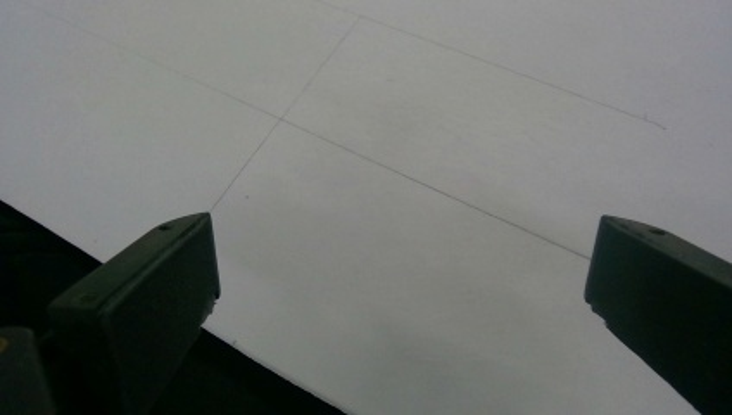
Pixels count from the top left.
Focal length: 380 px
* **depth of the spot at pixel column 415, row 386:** 0.154 m
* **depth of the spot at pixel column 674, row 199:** 0.186 m
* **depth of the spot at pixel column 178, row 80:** 0.223 m
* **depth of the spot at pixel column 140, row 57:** 0.232 m
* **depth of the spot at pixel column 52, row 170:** 0.200 m
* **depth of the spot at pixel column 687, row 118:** 0.206 m
